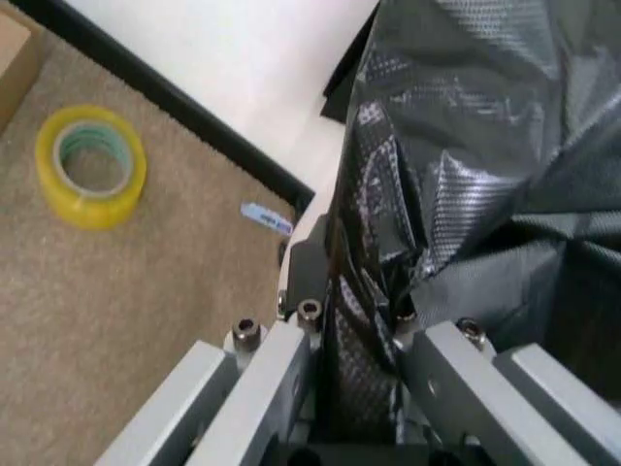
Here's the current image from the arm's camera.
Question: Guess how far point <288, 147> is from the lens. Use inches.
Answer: It's 21.8 in away.

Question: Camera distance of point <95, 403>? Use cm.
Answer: I'd say 37.0 cm.

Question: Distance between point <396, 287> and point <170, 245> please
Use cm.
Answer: Roughly 45.7 cm.

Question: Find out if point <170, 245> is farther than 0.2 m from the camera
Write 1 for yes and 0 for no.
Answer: 1

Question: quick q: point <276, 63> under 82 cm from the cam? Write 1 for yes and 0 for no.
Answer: 1

